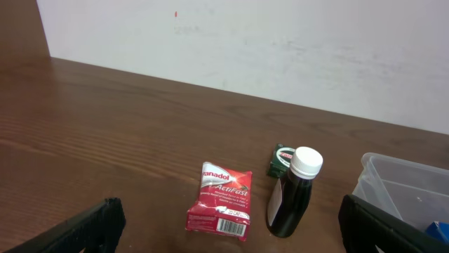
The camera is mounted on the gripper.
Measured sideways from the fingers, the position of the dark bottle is 0.069m right.
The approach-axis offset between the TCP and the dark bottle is 0.113m.
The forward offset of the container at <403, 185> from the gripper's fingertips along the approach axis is 0.154m.
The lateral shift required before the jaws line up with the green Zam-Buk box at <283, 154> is 0.092m right.
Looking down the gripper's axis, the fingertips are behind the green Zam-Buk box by 0.244m.
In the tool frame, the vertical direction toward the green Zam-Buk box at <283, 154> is down.
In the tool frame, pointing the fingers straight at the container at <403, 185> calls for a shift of 0.224m right and 0.120m down.
